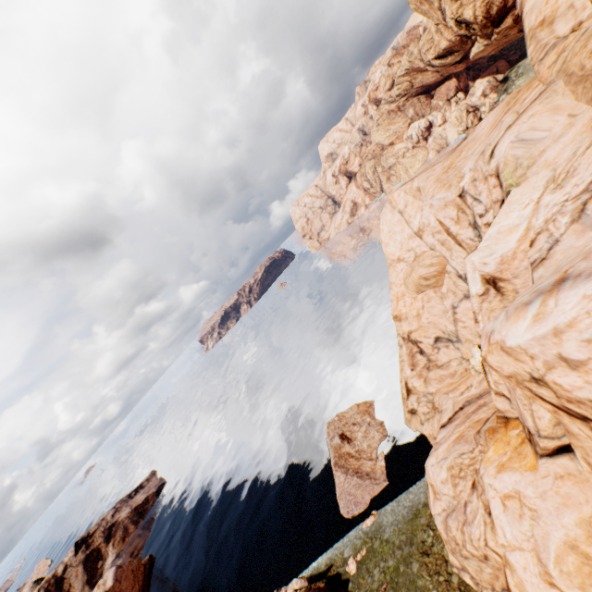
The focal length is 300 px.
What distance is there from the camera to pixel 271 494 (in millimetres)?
43938

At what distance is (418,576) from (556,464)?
15.4 meters

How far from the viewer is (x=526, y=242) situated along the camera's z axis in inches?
490

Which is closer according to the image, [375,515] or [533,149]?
[533,149]

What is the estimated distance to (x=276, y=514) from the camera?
4006cm

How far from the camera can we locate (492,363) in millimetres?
9000

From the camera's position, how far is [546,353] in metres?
6.80

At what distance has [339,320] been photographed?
232 feet

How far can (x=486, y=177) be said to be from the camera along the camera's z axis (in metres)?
17.2

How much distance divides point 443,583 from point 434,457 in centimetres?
721

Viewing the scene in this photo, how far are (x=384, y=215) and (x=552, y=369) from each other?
27.9 m

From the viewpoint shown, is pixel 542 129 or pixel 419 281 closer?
pixel 542 129

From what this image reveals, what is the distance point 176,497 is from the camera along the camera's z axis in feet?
233

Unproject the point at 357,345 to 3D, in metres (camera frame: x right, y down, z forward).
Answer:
(11.59, 9.32, 55.75)

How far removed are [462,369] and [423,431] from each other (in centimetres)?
816

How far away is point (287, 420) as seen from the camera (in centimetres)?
5606

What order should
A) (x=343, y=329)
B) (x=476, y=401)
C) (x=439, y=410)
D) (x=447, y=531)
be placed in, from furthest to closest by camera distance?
1. (x=343, y=329)
2. (x=439, y=410)
3. (x=476, y=401)
4. (x=447, y=531)

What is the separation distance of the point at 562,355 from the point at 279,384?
6852 cm

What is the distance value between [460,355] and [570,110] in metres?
22.4

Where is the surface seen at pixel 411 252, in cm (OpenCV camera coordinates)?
(1172, -447, 3012)

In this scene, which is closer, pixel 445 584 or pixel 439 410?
pixel 445 584

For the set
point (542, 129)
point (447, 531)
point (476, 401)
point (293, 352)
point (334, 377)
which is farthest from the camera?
point (293, 352)

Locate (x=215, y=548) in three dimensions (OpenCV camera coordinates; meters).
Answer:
(-12.32, 38.51, 45.06)
